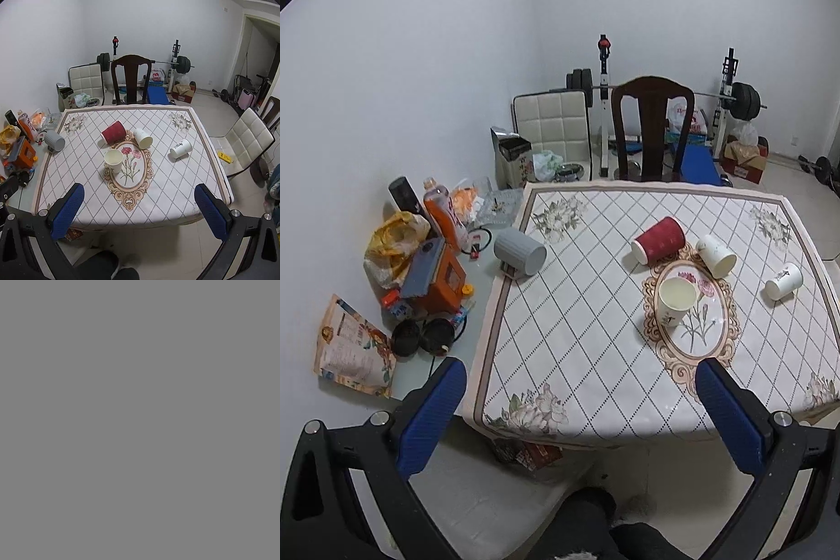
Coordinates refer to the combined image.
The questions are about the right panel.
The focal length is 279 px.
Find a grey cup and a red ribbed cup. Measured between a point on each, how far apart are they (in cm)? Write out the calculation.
Grey cup: pixel (520, 256), depth: about 59.3 cm
Red ribbed cup: pixel (658, 244), depth: about 59.5 cm
Difference in the image plane: about 30.4 cm
Depth difference = 59.5 - 59.3 = 0.2 cm
Total distance = sqrt(difference in the image plane^2 + depth difference^2) = sqrt(30.4^2 + 0.2^2) = 30.4 cm
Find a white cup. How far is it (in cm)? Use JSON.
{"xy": [716, 256], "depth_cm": 56.3}
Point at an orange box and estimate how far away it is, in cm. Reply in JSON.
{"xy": [439, 283], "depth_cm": 52.2}
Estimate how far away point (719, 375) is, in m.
0.093
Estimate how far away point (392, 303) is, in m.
0.535
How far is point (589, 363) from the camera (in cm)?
50.9
